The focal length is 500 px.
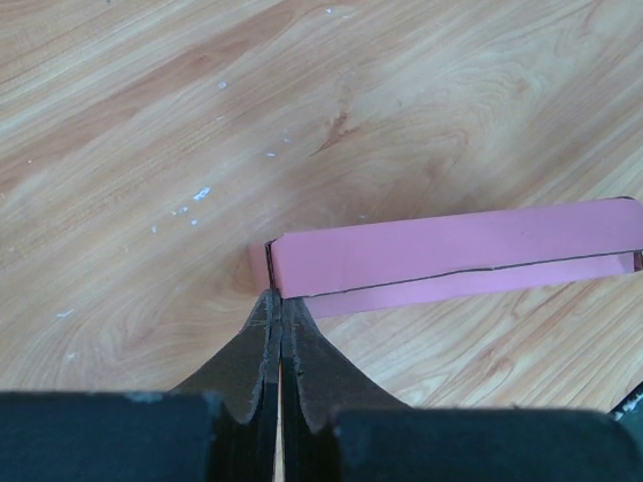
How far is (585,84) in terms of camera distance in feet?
0.955

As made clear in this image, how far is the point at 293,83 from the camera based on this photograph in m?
0.244

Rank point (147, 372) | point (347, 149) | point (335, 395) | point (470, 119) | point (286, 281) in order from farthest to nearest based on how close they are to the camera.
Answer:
point (470, 119) → point (347, 149) → point (147, 372) → point (286, 281) → point (335, 395)

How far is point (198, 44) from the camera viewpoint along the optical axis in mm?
233

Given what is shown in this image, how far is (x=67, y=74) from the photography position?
0.215 m

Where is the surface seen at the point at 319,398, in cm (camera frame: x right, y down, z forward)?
(0.0, 2.4, 7.5)

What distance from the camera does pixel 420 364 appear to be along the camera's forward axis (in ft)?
0.808

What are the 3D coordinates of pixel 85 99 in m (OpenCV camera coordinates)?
(-0.107, -0.064, 0.216)

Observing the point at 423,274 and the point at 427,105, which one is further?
the point at 427,105

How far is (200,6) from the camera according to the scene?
0.771ft

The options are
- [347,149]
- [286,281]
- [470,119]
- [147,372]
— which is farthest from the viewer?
[470,119]

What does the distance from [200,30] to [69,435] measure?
0.777 feet

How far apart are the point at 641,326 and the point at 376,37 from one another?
214 millimetres

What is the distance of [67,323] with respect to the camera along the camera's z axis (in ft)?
0.671

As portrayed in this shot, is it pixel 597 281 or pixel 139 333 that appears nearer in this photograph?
pixel 139 333

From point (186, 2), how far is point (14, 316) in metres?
0.163

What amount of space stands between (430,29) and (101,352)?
0.230 metres

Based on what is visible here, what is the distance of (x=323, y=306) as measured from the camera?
163 millimetres

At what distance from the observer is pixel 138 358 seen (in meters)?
0.211

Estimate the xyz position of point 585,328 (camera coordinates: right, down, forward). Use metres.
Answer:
(0.140, 0.047, 0.274)

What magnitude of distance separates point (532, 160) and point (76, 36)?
0.780 feet

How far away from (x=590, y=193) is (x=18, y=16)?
302 millimetres

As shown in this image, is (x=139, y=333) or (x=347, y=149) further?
(x=347, y=149)
